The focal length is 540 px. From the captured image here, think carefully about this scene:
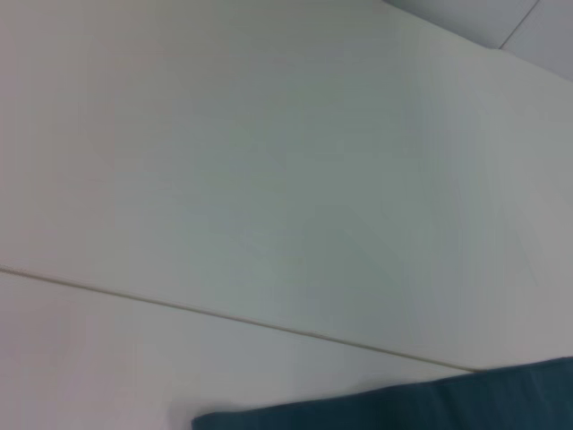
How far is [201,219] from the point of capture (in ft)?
1.216

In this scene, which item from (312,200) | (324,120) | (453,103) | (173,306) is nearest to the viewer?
(173,306)

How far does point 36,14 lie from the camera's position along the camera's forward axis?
433 millimetres

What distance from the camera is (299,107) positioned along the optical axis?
511 millimetres

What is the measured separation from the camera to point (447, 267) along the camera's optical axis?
45.0cm

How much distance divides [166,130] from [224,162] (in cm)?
5.0

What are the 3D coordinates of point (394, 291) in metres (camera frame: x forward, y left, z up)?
(0.406, -0.084, -0.054)

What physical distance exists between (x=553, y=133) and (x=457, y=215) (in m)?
0.317

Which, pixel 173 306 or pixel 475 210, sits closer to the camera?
pixel 173 306

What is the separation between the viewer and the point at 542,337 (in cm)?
44.3

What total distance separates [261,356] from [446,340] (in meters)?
0.150

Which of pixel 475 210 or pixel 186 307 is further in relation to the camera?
pixel 475 210

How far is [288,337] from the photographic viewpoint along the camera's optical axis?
0.339 meters

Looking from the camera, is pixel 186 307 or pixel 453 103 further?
pixel 453 103

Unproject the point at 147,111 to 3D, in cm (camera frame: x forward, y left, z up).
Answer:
(41.7, 10.2, 8.2)

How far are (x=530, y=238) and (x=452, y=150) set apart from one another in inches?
4.74

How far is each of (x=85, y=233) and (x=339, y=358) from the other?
0.174 m

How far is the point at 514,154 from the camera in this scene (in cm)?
63.7

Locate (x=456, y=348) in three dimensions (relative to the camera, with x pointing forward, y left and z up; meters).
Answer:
(0.394, -0.126, -0.094)

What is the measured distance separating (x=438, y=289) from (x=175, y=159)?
0.225 metres

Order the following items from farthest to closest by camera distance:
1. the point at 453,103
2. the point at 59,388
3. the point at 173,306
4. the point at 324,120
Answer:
the point at 453,103 > the point at 324,120 > the point at 173,306 > the point at 59,388

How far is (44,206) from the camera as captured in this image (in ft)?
1.065

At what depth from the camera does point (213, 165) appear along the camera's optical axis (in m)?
0.410
